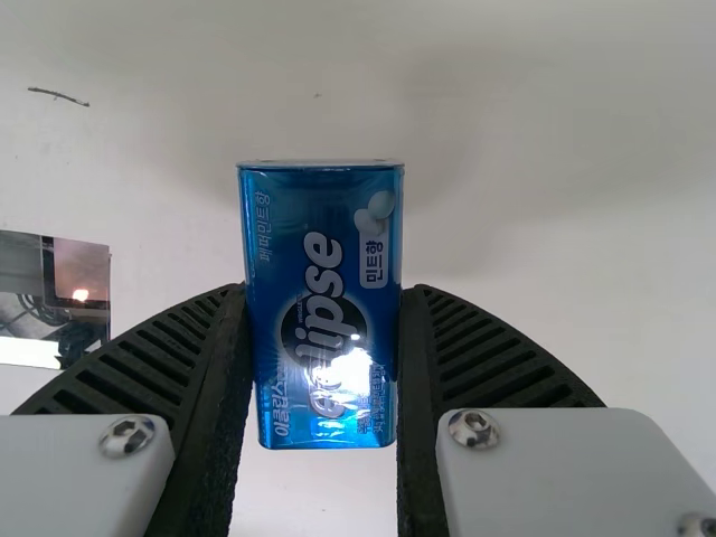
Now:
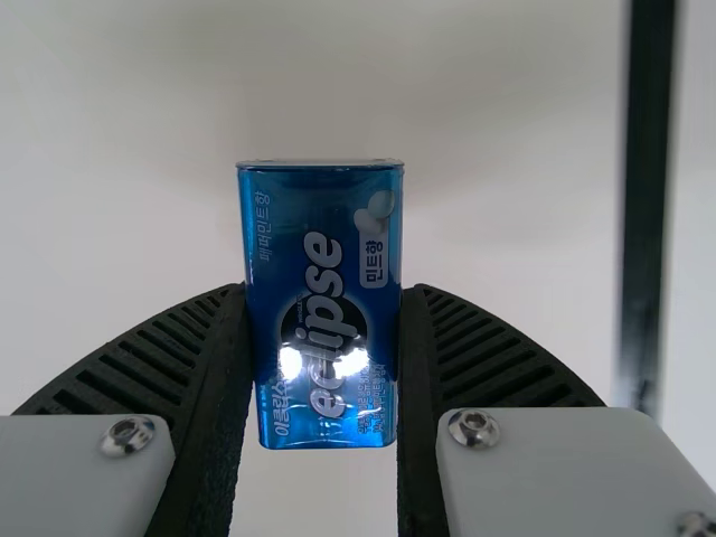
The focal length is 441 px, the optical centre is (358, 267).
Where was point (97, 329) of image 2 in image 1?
hidden
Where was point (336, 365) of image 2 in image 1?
moved
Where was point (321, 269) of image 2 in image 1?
moved
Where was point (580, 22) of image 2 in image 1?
out of view
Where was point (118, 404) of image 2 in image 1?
on the gripper
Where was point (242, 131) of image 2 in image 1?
[701, 198]
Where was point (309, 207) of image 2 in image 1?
moved
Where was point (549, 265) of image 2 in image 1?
out of view
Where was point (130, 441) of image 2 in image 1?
on the gripper
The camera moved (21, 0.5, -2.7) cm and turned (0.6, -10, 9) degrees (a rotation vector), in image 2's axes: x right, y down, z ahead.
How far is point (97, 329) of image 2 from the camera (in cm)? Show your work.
Same point in image 1: hidden, so can't triangulate
Estimated depth ≈ 20.7 cm
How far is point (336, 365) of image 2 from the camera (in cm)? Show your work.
Same point in image 1: it moved, so can't triangulate
Estimated depth ≈ 10.8 cm
